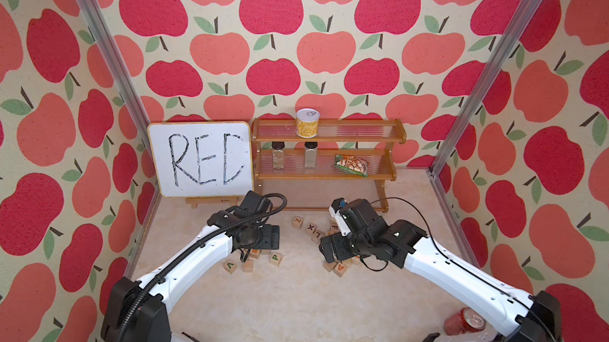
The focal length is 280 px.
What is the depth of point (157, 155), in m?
1.001
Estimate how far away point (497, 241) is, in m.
0.908
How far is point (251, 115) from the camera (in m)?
1.064
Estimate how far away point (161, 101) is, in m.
1.023
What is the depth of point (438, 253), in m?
0.502
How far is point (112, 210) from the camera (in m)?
0.907
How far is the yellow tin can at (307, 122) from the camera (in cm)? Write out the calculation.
Actual span: about 9.9 cm
Edge pixels: (307, 107), (307, 138)
Span in the image = 138 - 107 = 31 px
Distance = focal length * actual span / span in the image = 280 * 9.9 / 31 = 89.4 cm
